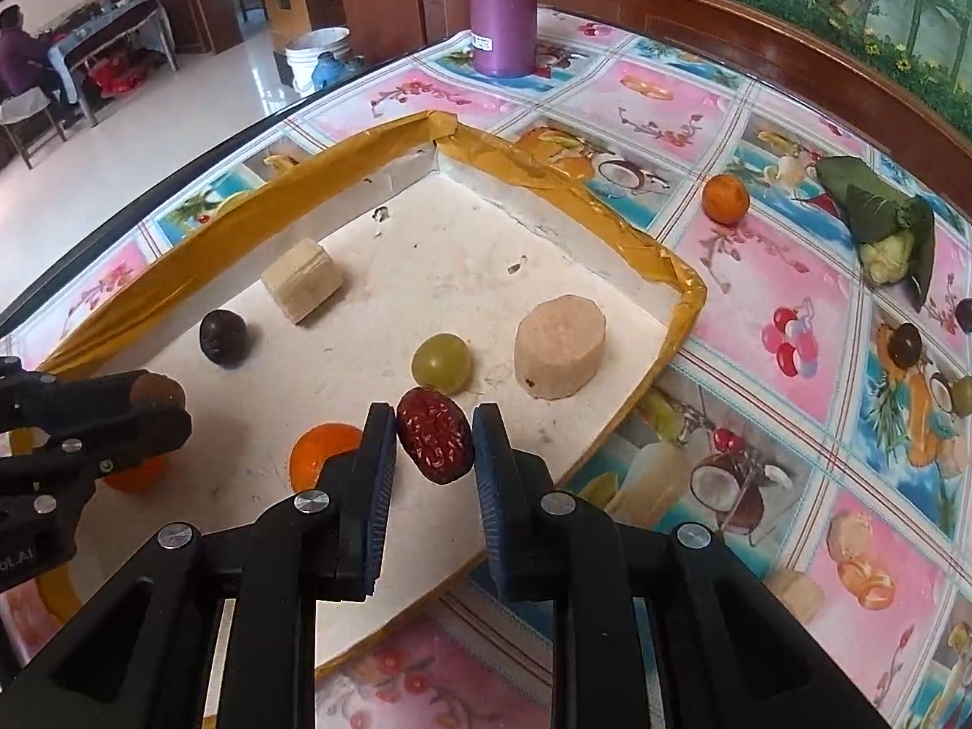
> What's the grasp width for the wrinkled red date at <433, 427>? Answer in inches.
It's about 0.7 inches across.
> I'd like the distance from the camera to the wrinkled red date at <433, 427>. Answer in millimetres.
About 118 millimetres.
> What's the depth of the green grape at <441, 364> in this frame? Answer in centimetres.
About 17.8 centimetres from the camera.
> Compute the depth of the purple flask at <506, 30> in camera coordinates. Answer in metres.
0.350 metres.
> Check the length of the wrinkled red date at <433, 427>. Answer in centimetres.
Somewhere around 2.8 centimetres.
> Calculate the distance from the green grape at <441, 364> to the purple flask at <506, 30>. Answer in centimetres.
Close to 32.6 centimetres.
